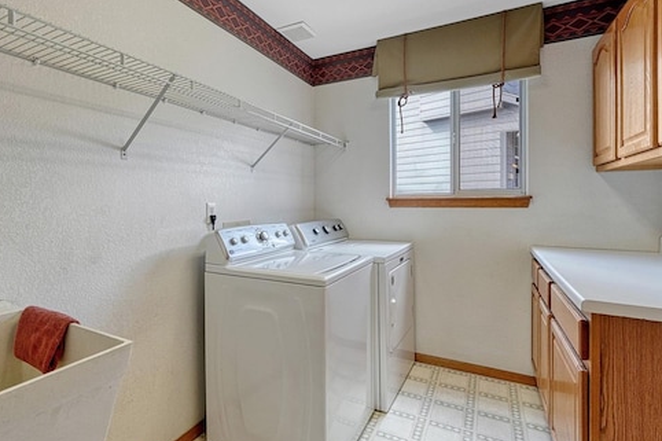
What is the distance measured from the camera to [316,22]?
2338 mm

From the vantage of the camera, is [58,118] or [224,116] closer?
[58,118]

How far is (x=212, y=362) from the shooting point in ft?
5.78

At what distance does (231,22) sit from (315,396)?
204 cm

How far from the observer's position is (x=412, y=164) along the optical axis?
2859 millimetres

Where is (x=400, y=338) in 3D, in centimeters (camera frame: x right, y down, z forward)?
(43, 75, 241)

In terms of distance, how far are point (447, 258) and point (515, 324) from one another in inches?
23.2

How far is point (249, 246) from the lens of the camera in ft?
6.10

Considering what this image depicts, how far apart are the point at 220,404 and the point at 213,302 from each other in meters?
0.50

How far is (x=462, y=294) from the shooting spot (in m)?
2.71

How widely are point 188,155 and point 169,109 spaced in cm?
25

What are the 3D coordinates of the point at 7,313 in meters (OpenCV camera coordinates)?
(-0.95, 0.28, 0.95)

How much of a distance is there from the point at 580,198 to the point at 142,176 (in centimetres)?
256

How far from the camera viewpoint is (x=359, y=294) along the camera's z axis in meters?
1.87

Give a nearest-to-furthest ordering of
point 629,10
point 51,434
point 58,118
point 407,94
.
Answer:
point 51,434 → point 58,118 → point 629,10 → point 407,94

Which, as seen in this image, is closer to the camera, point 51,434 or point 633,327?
point 51,434

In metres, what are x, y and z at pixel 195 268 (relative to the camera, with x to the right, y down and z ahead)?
(-0.72, 0.25, 1.81)

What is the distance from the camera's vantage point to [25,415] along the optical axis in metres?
0.61

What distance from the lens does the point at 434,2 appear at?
2.22 m

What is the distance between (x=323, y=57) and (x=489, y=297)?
225 cm

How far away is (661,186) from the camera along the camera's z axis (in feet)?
7.50

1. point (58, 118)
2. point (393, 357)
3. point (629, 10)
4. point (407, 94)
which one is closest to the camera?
point (58, 118)

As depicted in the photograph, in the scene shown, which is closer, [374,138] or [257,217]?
[257,217]
